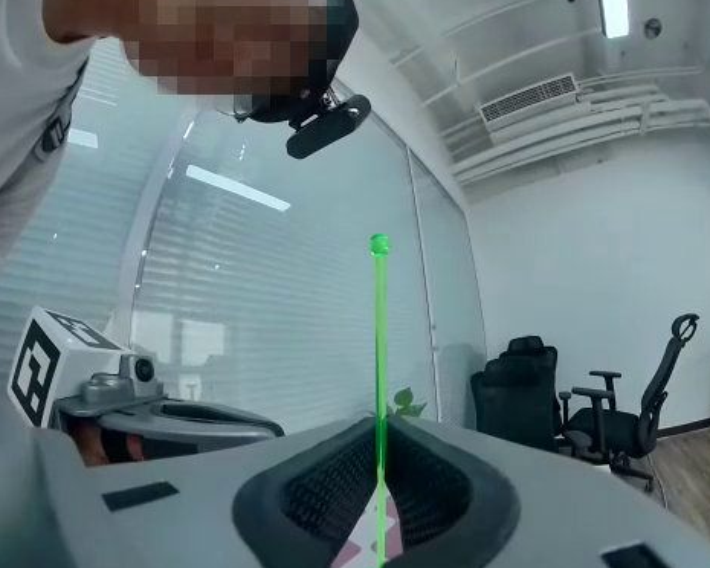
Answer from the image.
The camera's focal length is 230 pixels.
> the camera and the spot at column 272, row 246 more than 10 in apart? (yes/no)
Yes
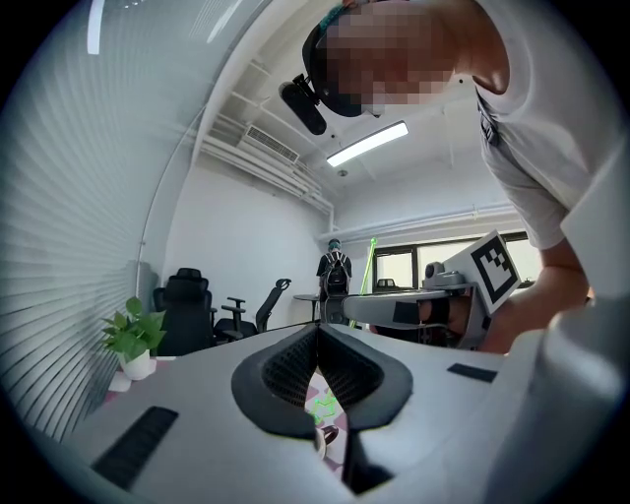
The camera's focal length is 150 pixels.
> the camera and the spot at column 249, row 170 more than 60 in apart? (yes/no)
Yes
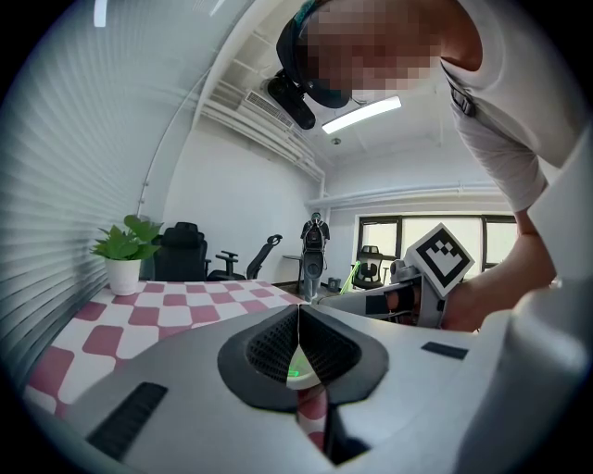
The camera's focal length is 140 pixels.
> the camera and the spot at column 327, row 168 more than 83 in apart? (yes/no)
Yes
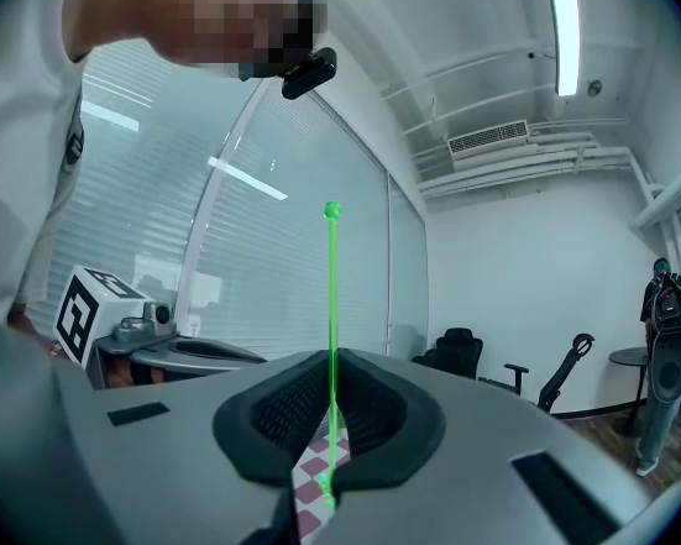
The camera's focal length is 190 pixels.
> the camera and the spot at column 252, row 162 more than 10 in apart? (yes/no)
Yes
